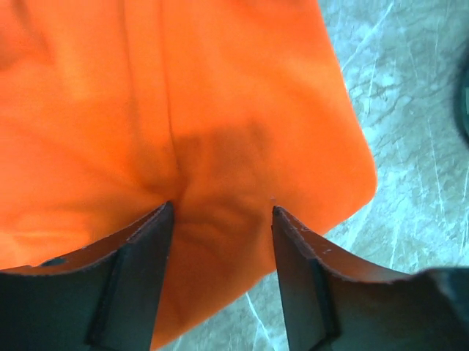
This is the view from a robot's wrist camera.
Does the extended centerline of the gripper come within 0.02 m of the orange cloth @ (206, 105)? No.
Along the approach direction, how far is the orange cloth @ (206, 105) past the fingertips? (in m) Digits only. 0.041
